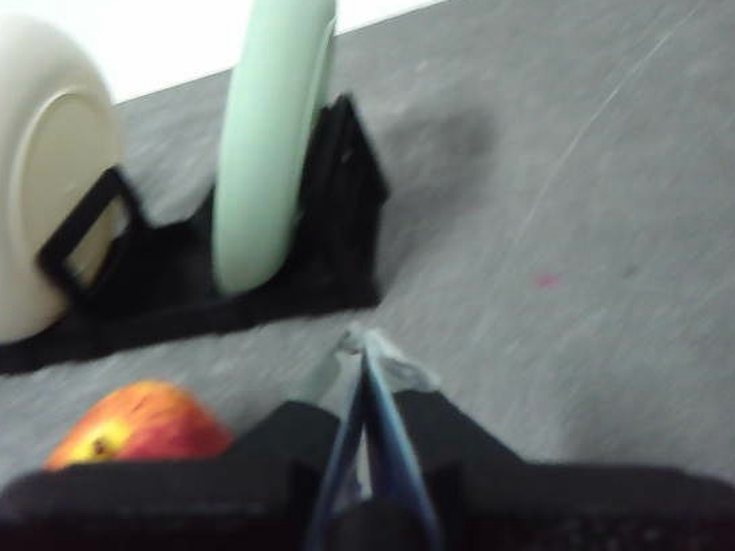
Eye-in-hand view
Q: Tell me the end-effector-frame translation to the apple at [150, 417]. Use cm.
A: Left: 7.8 centimetres / down: 7.3 centimetres / forward: 6.7 centimetres.
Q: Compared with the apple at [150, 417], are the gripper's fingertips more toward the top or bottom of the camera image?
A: Top.
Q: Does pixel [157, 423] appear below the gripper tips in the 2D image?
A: Yes.
